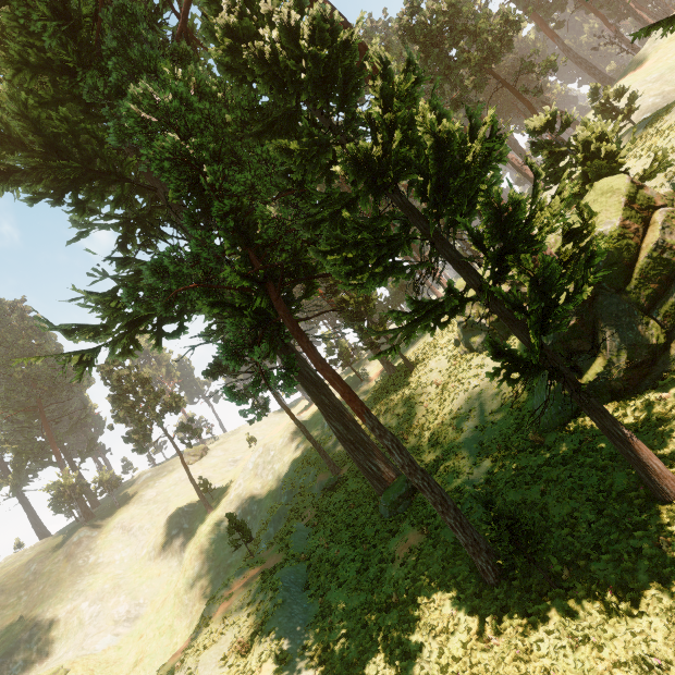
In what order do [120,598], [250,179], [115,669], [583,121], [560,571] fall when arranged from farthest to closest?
[120,598], [115,669], [583,121], [250,179], [560,571]

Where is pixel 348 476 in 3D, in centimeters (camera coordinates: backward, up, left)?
(-2841, -1128, -92)

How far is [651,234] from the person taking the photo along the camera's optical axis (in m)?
13.4

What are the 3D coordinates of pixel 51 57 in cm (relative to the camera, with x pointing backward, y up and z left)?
(-1994, 1626, 1658)

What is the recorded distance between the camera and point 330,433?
3859 centimetres

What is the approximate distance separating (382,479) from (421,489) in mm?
8489

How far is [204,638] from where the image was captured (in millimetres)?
18941

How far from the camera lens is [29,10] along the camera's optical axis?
18540 mm

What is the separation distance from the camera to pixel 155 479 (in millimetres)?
64843

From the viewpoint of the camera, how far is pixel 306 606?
1806 centimetres

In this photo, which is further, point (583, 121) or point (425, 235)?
point (583, 121)

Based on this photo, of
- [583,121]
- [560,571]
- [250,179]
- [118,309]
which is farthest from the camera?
[118,309]

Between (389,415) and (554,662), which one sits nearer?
(554,662)

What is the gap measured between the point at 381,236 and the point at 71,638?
171 ft

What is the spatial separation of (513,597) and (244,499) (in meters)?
35.2

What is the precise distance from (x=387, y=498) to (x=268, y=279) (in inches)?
567

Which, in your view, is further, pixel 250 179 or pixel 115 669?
pixel 115 669

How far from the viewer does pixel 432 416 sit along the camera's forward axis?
85.2 feet

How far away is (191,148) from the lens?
14.7m

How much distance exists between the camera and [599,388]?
14549 mm

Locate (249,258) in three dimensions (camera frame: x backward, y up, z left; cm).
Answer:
(-1647, 375, 416)

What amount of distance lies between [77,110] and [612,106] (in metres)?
41.4

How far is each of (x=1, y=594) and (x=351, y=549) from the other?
195 ft
